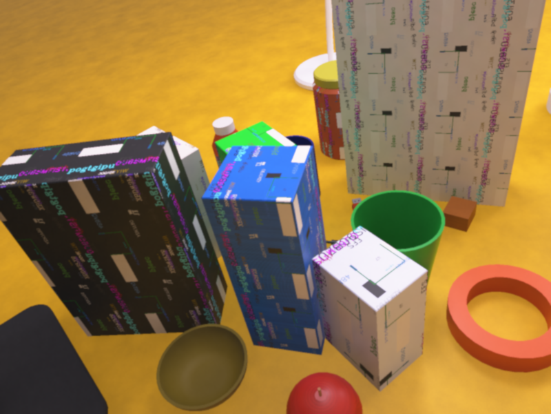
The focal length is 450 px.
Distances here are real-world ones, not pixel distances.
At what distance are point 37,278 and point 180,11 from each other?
121.2 centimetres

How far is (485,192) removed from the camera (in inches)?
22.51

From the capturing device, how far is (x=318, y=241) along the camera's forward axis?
42.3cm

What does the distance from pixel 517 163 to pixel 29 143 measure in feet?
3.043

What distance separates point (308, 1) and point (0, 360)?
126.9 centimetres

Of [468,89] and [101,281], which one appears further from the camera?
[468,89]

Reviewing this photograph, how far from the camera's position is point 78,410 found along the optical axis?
0.449 meters

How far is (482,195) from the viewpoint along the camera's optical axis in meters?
0.576

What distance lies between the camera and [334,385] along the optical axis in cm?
37.3

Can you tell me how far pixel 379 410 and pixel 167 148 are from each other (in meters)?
0.304

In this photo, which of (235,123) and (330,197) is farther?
(235,123)

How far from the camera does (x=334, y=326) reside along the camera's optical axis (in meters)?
0.433

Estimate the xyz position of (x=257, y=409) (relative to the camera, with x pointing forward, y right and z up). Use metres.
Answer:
(0.429, -0.017, -0.193)

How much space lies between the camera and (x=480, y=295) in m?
0.482

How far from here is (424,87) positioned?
510 millimetres

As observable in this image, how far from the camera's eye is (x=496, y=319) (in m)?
0.457

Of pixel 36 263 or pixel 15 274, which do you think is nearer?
pixel 36 263

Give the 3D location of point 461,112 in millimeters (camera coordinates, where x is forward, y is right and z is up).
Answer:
(514, 212, 108)

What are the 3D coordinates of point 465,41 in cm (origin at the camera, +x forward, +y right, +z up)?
(46.3, 19.6, 17.1)

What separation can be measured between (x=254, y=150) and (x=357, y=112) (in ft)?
0.706

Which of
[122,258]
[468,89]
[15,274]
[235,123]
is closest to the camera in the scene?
[122,258]

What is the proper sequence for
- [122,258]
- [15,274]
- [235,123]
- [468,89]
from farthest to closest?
1. [235,123]
2. [15,274]
3. [468,89]
4. [122,258]
